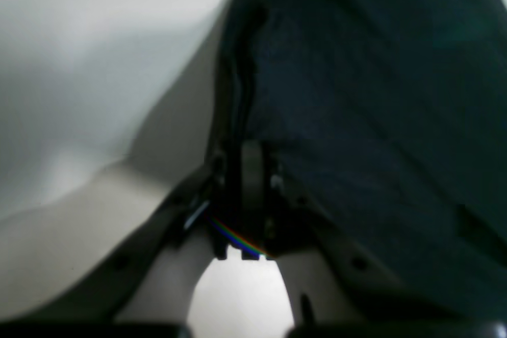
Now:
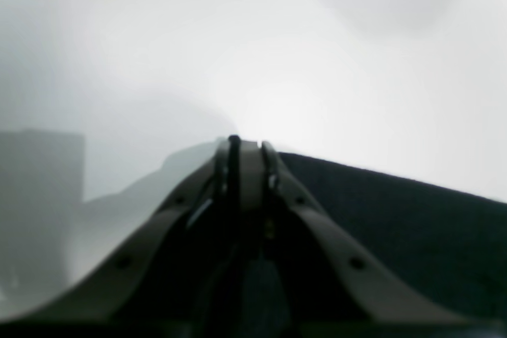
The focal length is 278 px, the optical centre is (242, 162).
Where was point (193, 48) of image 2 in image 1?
out of view
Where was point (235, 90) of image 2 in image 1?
out of view
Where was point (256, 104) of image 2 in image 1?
out of view
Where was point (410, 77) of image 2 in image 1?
out of view
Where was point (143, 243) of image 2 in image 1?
on the gripper
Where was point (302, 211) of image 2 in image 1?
on the gripper
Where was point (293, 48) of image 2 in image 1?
out of view
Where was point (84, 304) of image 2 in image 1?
on the gripper
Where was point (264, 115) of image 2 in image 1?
out of view
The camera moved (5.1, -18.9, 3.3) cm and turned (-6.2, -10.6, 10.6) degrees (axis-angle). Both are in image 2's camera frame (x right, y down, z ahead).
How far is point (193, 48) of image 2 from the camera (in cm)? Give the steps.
Match in image 1: out of view, so can't triangulate
Depth ≈ 11.7 cm
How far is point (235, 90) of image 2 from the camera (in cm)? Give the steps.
Match in image 1: out of view, so can't triangulate
Depth ≈ 12.1 cm
